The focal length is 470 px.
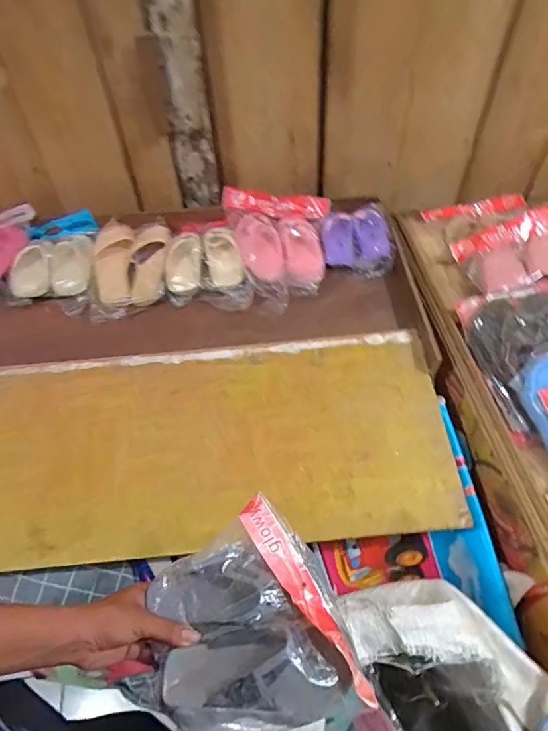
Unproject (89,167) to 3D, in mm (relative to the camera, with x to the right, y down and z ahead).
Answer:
(-417, -447, 1053)

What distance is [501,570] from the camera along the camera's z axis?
2.573ft

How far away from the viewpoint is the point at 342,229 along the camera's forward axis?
110.6cm

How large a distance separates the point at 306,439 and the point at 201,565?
35.8 cm

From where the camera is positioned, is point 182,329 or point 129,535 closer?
point 129,535

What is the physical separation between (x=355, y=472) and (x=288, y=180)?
782 millimetres

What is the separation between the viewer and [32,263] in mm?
1025

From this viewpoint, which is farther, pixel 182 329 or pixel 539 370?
pixel 182 329

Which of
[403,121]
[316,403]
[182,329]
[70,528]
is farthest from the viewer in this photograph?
[403,121]

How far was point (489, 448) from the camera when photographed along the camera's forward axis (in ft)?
2.657

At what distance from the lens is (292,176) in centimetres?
120.7

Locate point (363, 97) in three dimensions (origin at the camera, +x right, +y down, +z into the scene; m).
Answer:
(0.206, -0.614, 1.072)

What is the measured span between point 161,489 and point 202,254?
1.786 feet

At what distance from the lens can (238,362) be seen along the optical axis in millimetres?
924

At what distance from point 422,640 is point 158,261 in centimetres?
87.1

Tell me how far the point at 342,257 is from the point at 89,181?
2.048 ft

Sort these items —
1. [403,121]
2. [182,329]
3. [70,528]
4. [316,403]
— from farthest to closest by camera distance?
[403,121], [182,329], [316,403], [70,528]

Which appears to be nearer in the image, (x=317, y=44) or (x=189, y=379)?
(x=189, y=379)

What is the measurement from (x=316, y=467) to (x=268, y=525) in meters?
0.296

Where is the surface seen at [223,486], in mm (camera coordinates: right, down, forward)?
(-85, 203, 784)

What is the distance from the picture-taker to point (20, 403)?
88.2cm

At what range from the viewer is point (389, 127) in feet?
3.712

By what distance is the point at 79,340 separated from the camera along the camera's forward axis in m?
0.983
